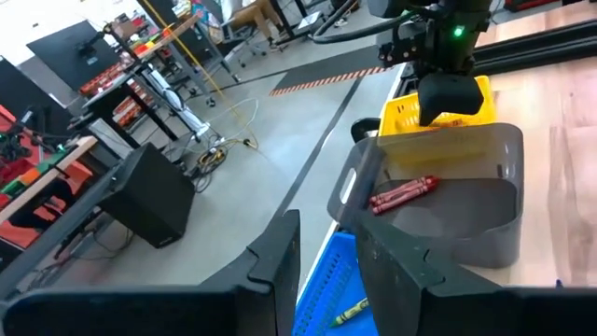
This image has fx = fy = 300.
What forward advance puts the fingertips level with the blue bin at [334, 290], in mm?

187

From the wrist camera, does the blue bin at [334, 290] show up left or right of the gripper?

right

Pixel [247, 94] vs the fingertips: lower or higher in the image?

Higher

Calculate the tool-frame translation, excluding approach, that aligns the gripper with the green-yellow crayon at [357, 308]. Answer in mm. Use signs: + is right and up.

51, -199

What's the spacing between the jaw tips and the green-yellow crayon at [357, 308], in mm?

261

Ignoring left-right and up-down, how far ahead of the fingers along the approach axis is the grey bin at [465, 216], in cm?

22.2

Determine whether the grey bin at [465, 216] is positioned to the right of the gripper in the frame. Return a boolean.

True

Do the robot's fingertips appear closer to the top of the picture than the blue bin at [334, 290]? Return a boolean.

True

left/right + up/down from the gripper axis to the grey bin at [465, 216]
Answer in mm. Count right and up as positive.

184, -117

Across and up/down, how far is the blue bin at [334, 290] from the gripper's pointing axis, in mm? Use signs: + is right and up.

28, -196

